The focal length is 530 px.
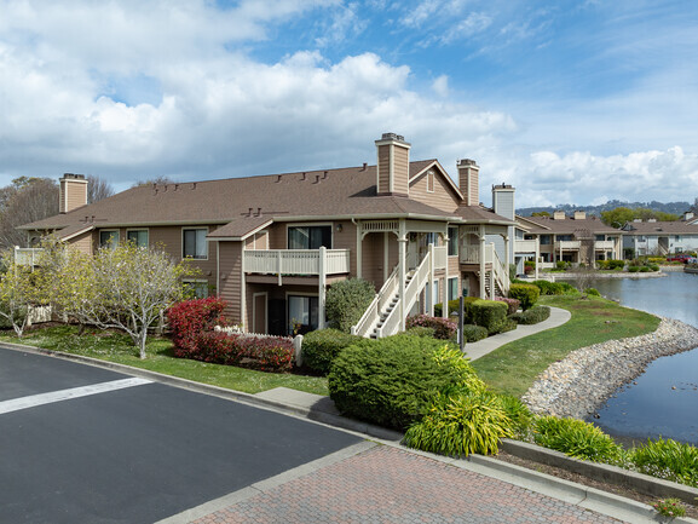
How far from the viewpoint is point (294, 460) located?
927 cm

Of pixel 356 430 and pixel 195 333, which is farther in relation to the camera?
pixel 195 333

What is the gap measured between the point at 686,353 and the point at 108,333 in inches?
1066

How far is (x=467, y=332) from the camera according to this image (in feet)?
72.9

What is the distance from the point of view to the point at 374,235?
22.1 m

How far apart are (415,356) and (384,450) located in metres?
2.01

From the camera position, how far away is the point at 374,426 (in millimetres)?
10731

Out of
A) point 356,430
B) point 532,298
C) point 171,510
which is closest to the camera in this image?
point 171,510

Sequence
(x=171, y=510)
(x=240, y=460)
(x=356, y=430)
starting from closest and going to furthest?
(x=171, y=510), (x=240, y=460), (x=356, y=430)

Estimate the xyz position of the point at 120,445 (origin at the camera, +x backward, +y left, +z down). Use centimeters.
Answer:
(-988, 426, 343)

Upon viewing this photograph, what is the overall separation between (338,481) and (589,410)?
11563 millimetres

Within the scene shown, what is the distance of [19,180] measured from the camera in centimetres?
6729

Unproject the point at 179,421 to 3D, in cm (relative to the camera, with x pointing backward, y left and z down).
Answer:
(-1139, 364, 343)

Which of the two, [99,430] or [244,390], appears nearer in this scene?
[99,430]

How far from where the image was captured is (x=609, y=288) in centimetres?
5484

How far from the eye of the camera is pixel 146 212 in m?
27.9

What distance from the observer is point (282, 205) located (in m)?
24.1

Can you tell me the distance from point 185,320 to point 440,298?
1241cm

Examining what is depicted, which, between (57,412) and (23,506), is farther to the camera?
(57,412)

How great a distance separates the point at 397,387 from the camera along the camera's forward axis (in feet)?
33.9

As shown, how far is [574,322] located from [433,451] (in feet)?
71.1

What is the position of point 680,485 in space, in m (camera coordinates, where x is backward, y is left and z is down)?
(-7.56, -4.69, 3.16)

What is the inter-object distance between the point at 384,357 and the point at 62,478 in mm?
6069
